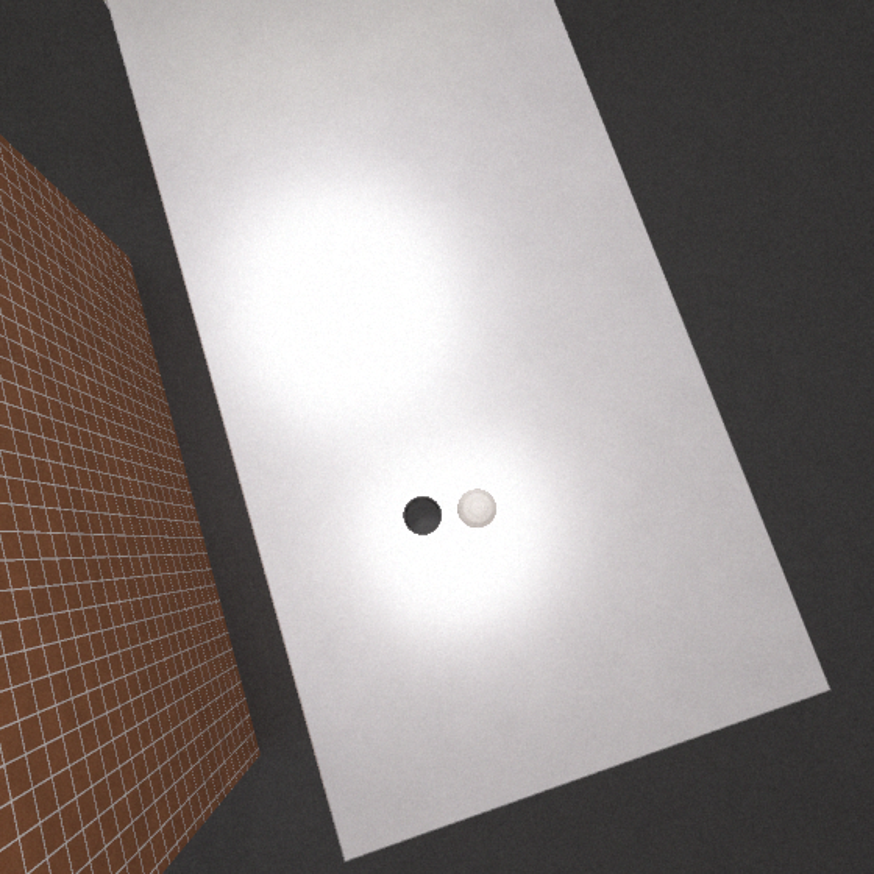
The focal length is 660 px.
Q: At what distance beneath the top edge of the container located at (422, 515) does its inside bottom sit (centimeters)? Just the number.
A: 3
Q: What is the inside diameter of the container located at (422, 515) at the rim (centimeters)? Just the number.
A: 4
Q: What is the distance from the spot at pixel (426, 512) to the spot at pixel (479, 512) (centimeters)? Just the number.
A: 7
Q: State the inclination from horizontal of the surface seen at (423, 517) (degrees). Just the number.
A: 0
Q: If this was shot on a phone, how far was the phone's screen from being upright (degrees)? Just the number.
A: 81
